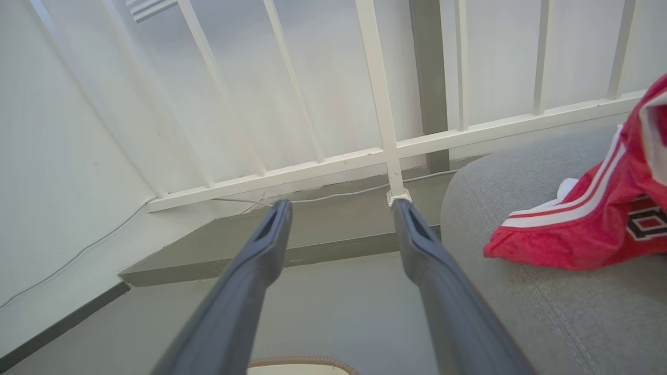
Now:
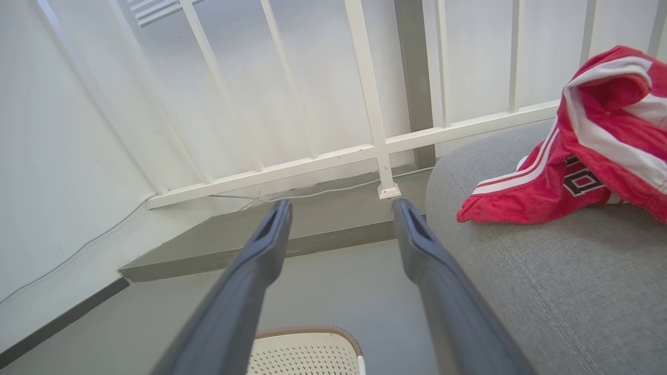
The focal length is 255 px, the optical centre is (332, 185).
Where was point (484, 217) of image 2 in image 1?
[519, 257]
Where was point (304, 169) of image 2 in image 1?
[308, 174]
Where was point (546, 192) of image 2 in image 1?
[601, 235]
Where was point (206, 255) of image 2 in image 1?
[206, 262]
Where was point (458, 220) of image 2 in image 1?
[485, 254]
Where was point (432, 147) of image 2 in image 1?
[447, 151]
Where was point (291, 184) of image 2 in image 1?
[296, 187]
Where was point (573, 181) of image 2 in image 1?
[635, 221]
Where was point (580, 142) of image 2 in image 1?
[655, 178]
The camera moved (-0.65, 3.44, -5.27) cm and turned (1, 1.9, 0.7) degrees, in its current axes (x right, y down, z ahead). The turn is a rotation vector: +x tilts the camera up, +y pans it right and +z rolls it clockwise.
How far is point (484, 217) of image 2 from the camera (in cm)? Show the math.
In image 1: (519, 257)
Lens distortion: small
With the camera's turn undone = (519, 257) rotated by (-1, -1.9, -0.7) degrees = (508, 258)
Parallax in y = 258 - 217 = 41 px
Pixels from centre = 258 - 185 = 73 px
Depth = (focal length * move down - pixels from centre * move ahead) / parallax = (255 * 3.44 - 73 * (-5.27)) / 41 = (877.2 - (-384.71)) / 41 = 1261.91 / 41 = 30.8 cm
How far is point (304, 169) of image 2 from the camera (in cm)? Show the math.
In image 1: (308, 174)
Lens distortion: small
With the camera's turn undone = (308, 174) rotated by (-1, -1.9, -0.7) degrees = (299, 179)
Parallax in y = 179 - 169 = 10 px
Pixels from centre = 179 - 185 = -6 px
Depth = (focal length * move down - pixels from centre * move ahead) / parallax = (255 * 3.44 - (-6) * (-5.27)) / 10 = (877.2 - 31.62) / 10 = 845.58 / 10 = 84.6 cm
